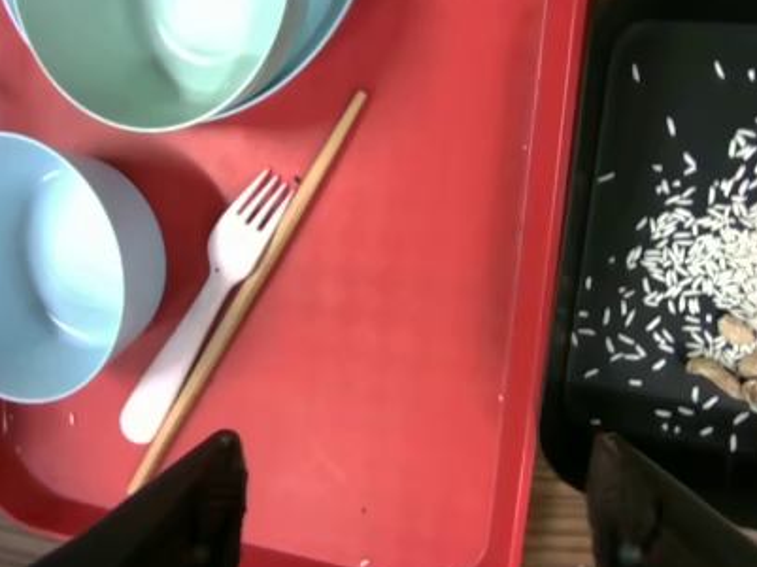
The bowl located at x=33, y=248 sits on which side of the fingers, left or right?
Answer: left
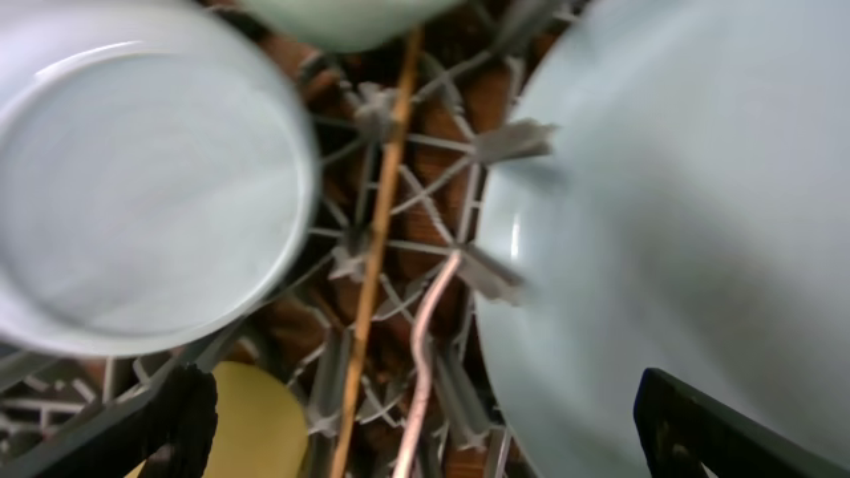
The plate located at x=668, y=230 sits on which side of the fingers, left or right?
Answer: right
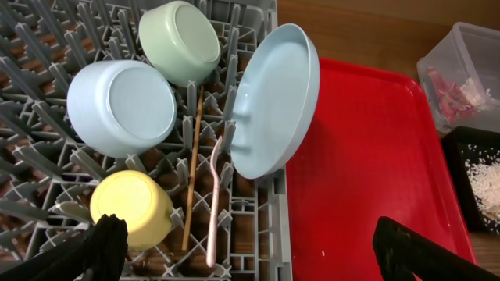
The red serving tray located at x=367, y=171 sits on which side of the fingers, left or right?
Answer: right
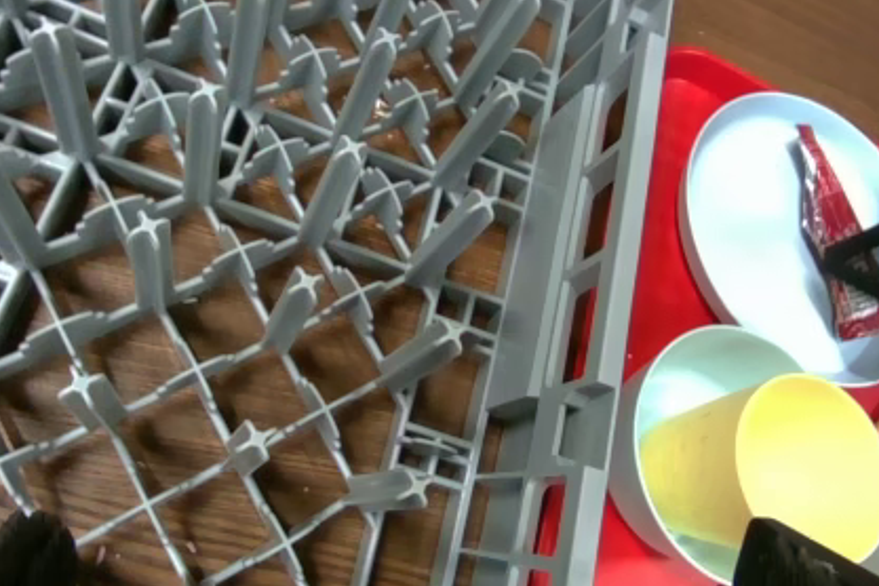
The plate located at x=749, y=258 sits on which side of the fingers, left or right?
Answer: right
